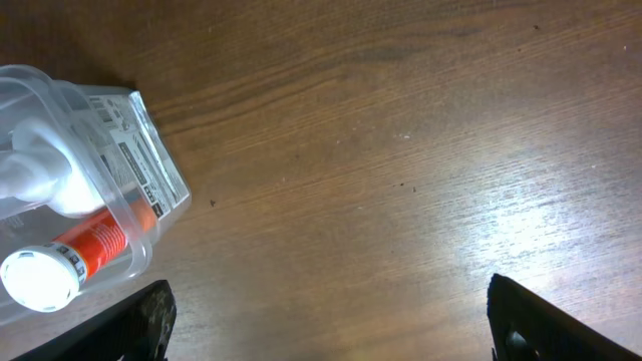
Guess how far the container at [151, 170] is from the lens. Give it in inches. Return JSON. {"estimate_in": 9.3}
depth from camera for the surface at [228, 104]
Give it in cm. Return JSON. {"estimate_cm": 26.4}
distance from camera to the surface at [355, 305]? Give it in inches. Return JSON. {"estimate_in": 12.3}
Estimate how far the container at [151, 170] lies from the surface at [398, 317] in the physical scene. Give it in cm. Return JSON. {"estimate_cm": 25.6}
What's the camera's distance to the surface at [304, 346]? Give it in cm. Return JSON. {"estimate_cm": 33.2}
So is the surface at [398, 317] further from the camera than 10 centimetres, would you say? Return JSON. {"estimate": true}
